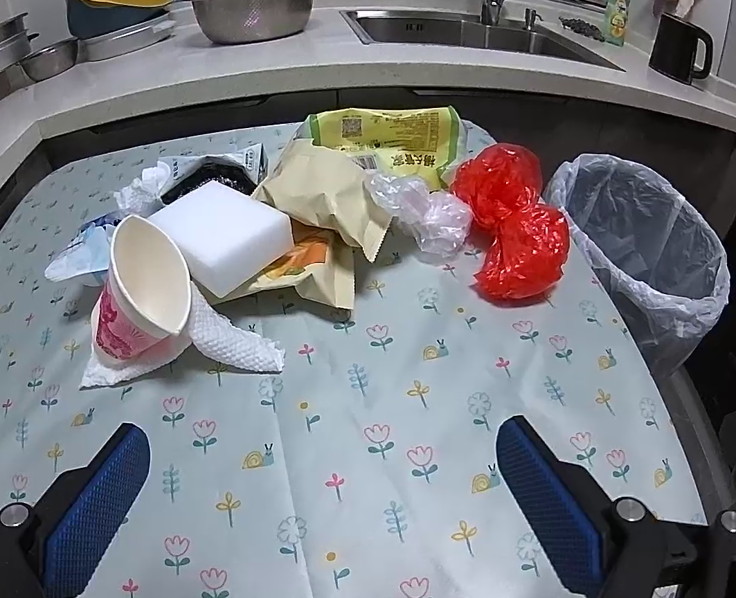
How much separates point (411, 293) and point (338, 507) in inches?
6.73

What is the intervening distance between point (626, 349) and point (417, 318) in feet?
0.571

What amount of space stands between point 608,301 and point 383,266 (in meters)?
0.200

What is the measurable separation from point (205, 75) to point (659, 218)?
0.680m

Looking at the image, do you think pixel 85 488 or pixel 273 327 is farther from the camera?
pixel 273 327

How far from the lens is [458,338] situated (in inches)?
11.82

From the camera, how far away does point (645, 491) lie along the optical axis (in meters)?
0.216

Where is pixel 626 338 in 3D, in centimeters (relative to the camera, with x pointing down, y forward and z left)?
(3.1, 30.1, -21.1)

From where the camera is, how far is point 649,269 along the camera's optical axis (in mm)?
521

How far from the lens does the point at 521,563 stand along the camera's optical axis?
194 millimetres

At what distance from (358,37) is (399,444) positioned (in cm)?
70.5

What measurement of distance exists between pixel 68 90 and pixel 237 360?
72.3cm

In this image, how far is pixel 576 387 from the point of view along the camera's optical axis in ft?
0.891

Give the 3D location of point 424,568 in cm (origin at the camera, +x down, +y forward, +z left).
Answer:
(14.4, 19.5, -3.4)

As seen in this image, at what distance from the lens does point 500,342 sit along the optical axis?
0.979ft

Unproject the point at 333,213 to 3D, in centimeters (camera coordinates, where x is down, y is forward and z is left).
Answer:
(-5.9, 29.2, 2.4)

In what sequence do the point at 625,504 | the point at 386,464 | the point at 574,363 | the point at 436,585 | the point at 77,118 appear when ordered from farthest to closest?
the point at 77,118 → the point at 574,363 → the point at 386,464 → the point at 436,585 → the point at 625,504

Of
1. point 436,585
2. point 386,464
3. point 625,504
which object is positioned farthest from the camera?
point 386,464

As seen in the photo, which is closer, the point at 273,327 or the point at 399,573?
the point at 399,573

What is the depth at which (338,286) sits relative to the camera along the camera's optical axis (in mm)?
307

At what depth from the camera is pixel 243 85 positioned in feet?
1.801

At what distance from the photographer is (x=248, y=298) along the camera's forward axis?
32.3 centimetres
